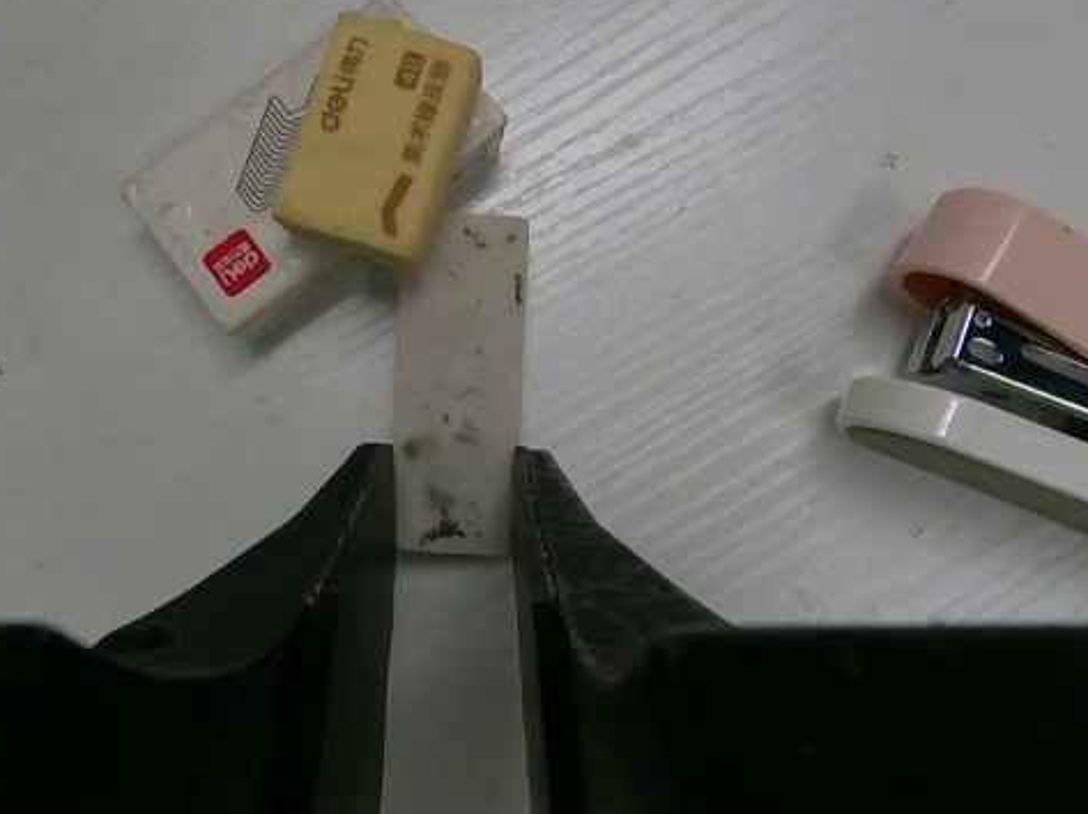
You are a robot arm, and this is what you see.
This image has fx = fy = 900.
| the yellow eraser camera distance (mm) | 128 |
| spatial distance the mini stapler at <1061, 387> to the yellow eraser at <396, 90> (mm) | 108 |
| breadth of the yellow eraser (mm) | 22 |
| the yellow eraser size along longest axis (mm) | 33 |
